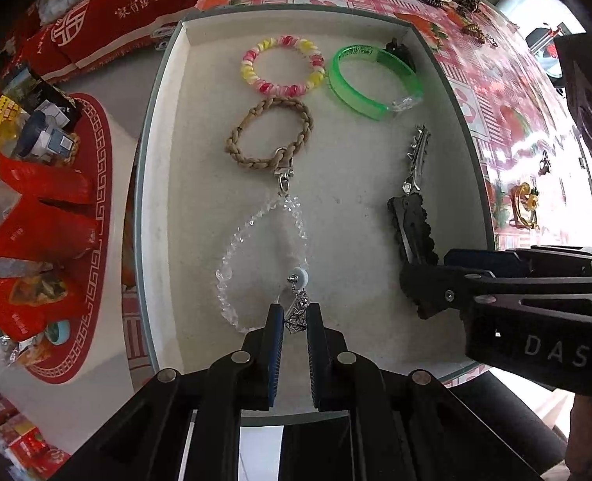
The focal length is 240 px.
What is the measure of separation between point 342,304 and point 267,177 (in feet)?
0.287

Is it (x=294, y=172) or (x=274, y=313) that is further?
(x=294, y=172)

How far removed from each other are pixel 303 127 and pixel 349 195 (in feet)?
0.171

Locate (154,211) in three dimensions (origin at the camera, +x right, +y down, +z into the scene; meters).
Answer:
(-0.081, -0.017, 0.121)

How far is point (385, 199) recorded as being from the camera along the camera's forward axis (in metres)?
0.145

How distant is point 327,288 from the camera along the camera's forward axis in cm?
13.7

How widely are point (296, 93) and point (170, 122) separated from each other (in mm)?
89

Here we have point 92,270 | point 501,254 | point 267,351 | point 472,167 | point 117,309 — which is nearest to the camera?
point 267,351

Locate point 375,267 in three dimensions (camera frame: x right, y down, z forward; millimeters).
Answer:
(48, 16, 140)

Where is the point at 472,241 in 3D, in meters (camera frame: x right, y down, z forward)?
(0.122, -0.001, 0.134)

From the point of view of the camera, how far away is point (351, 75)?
0.499 feet

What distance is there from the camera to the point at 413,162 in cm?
14.6

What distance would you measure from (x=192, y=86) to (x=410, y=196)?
0.177m

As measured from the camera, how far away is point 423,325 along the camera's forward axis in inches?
5.46

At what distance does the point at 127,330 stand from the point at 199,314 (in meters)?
0.047

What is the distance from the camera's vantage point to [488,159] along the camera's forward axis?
0.164 metres

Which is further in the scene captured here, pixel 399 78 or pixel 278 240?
pixel 399 78

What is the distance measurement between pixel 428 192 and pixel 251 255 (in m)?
0.126

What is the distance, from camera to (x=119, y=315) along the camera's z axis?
353 millimetres

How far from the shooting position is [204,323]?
13.1cm

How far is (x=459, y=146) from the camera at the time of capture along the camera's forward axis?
13.5 centimetres

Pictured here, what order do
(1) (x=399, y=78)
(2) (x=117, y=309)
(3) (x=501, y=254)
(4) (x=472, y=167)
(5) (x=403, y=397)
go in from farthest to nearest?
(2) (x=117, y=309), (1) (x=399, y=78), (4) (x=472, y=167), (3) (x=501, y=254), (5) (x=403, y=397)

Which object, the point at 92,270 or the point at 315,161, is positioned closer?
the point at 315,161
